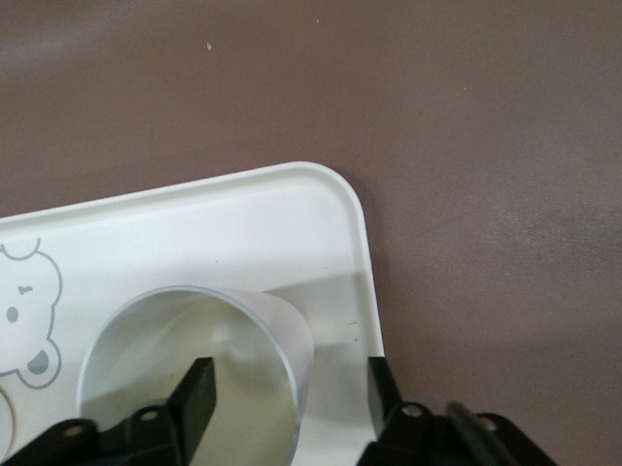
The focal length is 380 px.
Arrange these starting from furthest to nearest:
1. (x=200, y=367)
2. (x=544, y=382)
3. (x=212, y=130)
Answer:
(x=212, y=130) > (x=544, y=382) > (x=200, y=367)

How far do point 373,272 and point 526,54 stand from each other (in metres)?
0.135

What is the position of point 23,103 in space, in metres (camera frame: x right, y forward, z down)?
(-0.187, 0.240, -0.085)

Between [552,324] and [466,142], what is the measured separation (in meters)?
0.099

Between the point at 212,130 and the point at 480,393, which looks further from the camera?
the point at 212,130

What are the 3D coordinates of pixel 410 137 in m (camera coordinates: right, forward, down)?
(0.051, 0.196, -0.051)

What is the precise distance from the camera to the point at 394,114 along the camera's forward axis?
0.199 metres

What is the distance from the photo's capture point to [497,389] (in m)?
0.181

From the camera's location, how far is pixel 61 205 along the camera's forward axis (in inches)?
9.10

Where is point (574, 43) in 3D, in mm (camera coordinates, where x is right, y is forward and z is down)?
(130, 185, -95)

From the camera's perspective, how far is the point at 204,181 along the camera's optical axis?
20.6 cm

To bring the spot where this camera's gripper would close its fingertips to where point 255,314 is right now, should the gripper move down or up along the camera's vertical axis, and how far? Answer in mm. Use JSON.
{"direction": "up", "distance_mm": 31}

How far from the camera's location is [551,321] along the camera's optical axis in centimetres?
17.9

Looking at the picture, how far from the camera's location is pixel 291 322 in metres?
0.171

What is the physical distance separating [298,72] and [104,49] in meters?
0.127

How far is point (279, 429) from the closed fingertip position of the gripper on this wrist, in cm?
2.9

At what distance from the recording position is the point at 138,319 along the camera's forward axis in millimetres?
151

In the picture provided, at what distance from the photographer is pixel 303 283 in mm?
198

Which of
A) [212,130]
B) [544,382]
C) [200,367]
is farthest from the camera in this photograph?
[212,130]

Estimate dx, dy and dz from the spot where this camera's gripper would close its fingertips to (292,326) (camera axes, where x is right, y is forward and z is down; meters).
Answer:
(0.001, 0.005, -0.018)

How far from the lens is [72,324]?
0.732 ft

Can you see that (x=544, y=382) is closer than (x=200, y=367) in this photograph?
No

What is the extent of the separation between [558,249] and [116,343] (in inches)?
7.93

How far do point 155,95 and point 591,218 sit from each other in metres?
0.245

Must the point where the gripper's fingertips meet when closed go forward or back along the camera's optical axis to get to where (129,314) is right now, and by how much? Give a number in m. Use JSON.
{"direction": "back", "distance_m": 0.019}

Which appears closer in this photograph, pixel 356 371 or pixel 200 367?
pixel 200 367

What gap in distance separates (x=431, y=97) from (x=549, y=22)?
0.221ft
